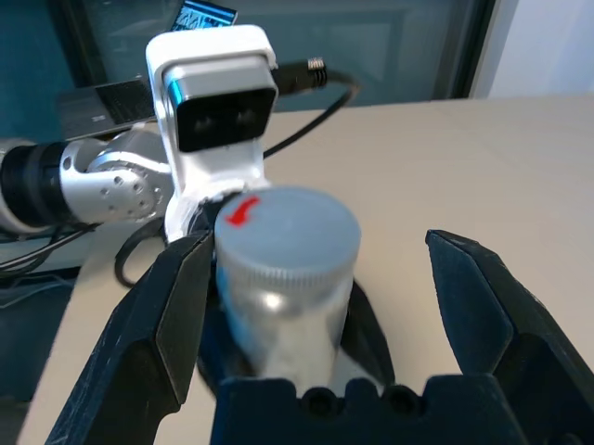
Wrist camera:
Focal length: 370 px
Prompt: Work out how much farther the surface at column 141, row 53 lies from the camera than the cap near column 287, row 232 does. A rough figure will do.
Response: About 94 centimeters

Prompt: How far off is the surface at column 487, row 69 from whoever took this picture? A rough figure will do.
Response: About 132 centimeters

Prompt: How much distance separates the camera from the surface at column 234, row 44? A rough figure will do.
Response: About 15 centimeters

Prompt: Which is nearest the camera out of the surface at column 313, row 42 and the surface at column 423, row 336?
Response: The surface at column 423, row 336

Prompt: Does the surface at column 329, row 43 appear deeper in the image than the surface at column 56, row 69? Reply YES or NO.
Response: YES

